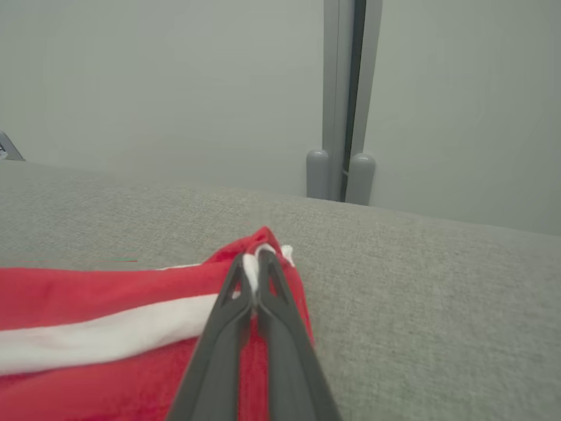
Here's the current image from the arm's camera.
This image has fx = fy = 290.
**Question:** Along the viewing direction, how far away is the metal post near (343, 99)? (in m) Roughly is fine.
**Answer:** Approximately 0.45 m

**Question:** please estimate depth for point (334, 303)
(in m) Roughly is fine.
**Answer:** Approximately 0.13 m

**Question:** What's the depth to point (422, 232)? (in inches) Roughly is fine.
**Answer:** Approximately 7 in

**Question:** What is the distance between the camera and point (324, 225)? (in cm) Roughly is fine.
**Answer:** Approximately 19 cm

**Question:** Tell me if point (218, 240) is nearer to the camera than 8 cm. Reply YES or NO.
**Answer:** NO

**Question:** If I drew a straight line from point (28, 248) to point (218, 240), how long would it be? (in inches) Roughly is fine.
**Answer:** Approximately 5 in

